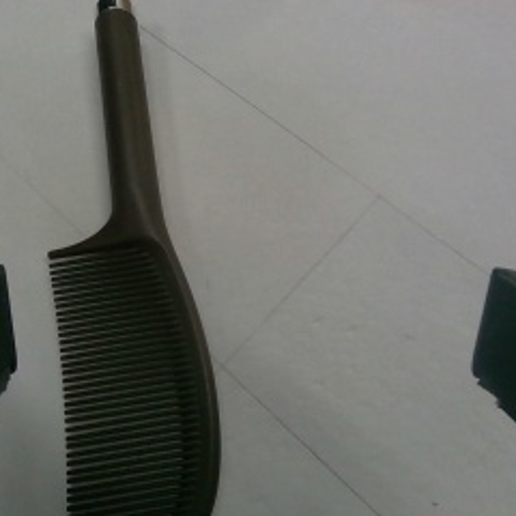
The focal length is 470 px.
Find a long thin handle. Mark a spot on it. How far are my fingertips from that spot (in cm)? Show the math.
Where the fingertips would meet: pixel (236, 284), depth ≈ 11.2 cm
Long thin handle: pixel (130, 127), depth ≈ 18.7 cm
Forward = object depth − fingertip depth = 18.7 − 11.2 = 7.5 cm
Right of the fingertips ≈ -3.6 cm
Down from the fingertips ≈ -5.8 cm
Total distance = √(forward² + right² + down²) = √(7.5² + (-3.6)² + (-5.8)²) = 10.1 cm
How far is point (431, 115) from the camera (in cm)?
20.1
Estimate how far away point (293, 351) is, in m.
0.17
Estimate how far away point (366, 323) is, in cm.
17.0
